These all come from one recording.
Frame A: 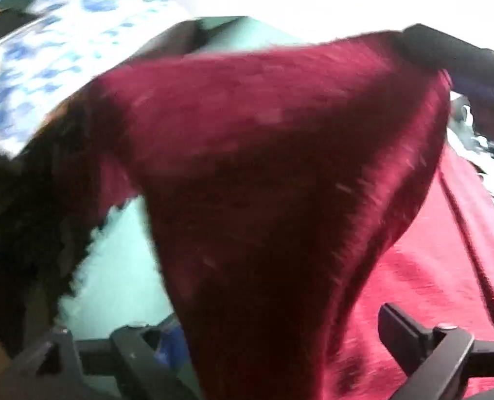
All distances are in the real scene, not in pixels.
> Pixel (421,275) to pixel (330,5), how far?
0.559 m.
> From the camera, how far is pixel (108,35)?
0.419 m.
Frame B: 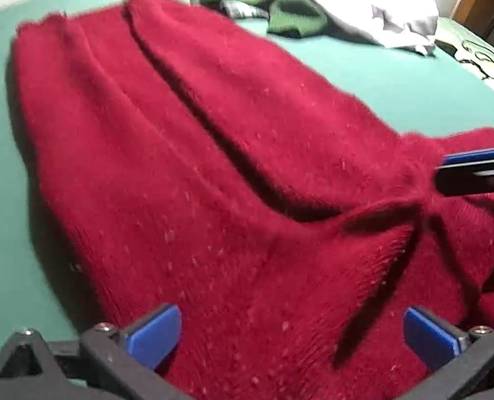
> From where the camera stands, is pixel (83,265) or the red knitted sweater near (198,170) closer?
Pixel (83,265).
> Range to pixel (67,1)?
0.453 m.
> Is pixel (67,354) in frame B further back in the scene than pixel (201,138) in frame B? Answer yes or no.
No.
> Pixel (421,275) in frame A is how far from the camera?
0.285 m.
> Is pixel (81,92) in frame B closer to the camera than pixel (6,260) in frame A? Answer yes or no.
Yes.
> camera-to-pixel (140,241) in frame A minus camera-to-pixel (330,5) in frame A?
-0.394 m.
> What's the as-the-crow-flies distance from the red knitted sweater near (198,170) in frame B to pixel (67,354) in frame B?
0.152 m.
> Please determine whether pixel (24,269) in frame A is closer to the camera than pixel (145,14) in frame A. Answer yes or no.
No.
